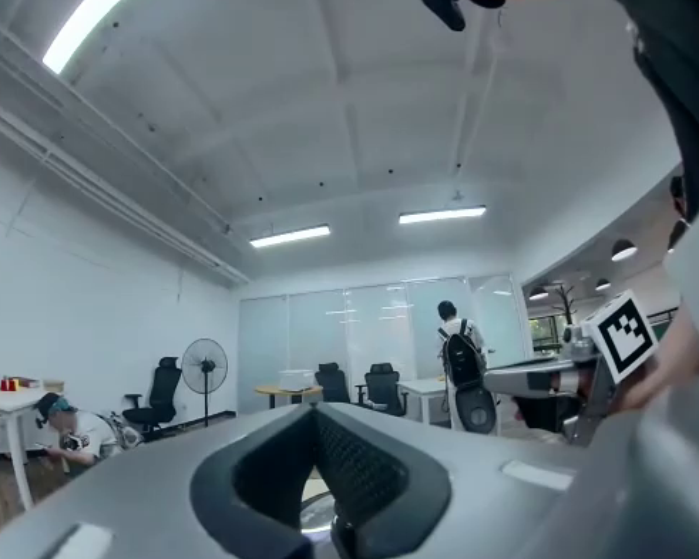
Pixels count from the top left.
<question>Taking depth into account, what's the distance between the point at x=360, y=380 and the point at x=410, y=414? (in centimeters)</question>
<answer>104.2cm</answer>
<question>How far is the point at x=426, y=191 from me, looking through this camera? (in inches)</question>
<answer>139.7in</answer>
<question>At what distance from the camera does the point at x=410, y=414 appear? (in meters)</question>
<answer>3.199m</answer>
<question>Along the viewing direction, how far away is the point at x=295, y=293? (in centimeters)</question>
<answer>417.1cm</answer>
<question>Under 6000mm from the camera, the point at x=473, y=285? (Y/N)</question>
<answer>Y</answer>
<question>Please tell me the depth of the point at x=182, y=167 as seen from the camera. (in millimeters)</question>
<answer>2542mm</answer>
